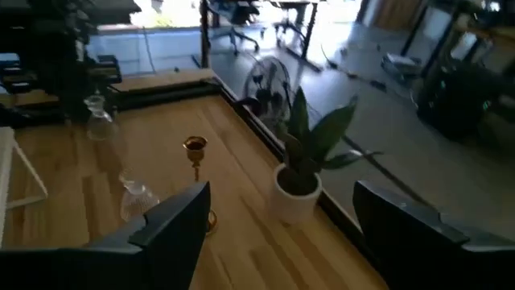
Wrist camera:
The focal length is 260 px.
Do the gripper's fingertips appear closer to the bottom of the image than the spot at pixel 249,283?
no

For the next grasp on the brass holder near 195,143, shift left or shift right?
left

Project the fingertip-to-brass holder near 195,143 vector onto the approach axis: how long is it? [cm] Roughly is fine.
25 centimeters

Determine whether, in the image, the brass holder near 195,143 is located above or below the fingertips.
above

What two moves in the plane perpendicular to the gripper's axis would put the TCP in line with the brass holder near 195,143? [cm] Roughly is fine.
11 centimeters left and 7 centimeters down

